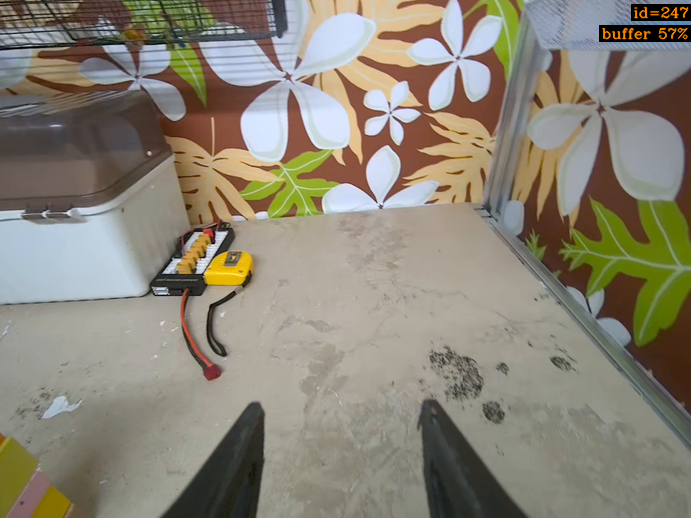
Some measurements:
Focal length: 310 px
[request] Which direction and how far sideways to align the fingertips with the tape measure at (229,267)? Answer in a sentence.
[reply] In the left-right direction, the tape measure at (229,267) is displaced from the claw by 14.7 centimeters left.
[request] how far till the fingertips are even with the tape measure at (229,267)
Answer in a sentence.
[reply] Counting only the direction the gripper points, the tape measure at (229,267) is ahead of the jaw tips by 30.0 centimeters.
